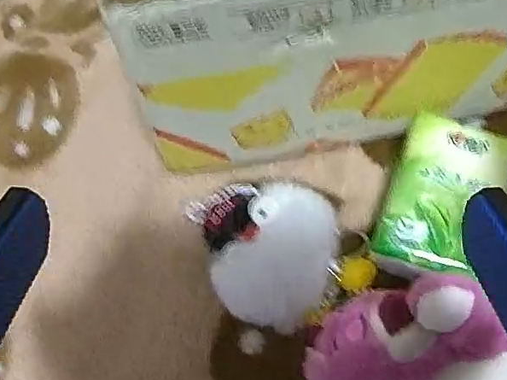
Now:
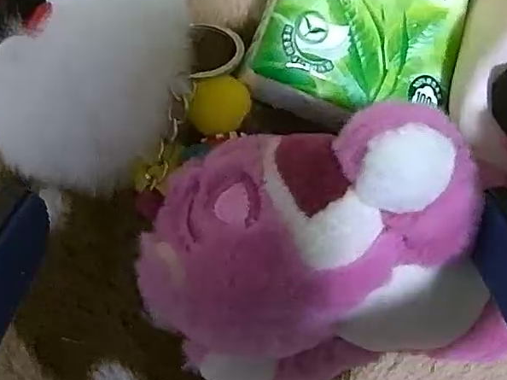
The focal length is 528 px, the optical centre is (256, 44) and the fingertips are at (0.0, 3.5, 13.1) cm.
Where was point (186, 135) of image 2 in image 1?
[338, 292]
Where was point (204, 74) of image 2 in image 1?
[347, 257]
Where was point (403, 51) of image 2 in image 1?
[461, 232]
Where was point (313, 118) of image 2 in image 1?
[407, 276]
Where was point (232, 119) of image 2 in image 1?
[364, 281]
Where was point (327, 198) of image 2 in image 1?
[401, 325]
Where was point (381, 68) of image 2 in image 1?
[448, 243]
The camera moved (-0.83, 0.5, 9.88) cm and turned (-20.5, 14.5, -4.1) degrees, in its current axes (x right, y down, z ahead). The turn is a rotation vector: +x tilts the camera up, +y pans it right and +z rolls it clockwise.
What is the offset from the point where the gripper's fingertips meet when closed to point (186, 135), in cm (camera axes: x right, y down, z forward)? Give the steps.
Match in image 1: (338, 292)
Lens distortion: too large to triangulate
Depth ≈ 12.7 cm
Right of the camera = (x − centre x) × depth / focal length = (186 − 256) × 12.7 / 528 = -1.7 cm
Down from the camera = (y − centre y) × depth / focal length = (135 − 44) × 12.7 / 528 = 2.2 cm
From the fingertips = (right, down, depth) − fingertips = (-1.7, 2.2, 12.7) − (0.0, 3.5, 13.1) = (-1.7, -1.3, -0.4) cm
Between the fingers? maybe
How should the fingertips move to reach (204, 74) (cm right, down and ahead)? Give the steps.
Match in image 1: (347, 257)
Lens distortion: too large to triangulate
Depth ≈ 12.7 cm
Right of the camera = (x − centre x) × depth / focal length = (204 − 256) × 12.7 / 528 = -1.3 cm
Down from the camera = (y − centre y) × depth / focal length = (74 − 44) × 12.7 / 528 = 0.7 cm
From the fingertips = (right, down, depth) − fingertips = (-1.3, 0.7, 12.7) − (0.0, 3.5, 13.1) = (-1.3, -2.8, -0.4) cm
Between the fingers? no
